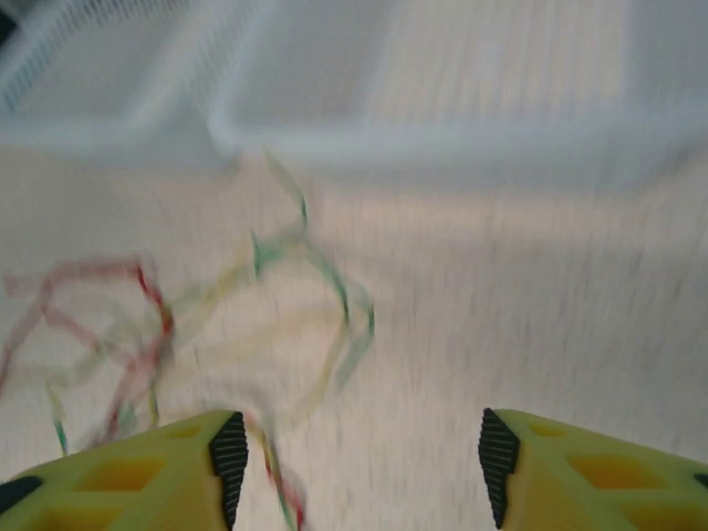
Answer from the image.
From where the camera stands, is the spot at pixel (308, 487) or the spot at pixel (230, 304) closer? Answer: spot at pixel (308, 487)
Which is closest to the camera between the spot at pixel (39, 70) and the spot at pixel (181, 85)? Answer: spot at pixel (181, 85)
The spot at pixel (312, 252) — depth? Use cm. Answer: 31.4
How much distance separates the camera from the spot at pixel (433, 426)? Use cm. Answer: 23.3
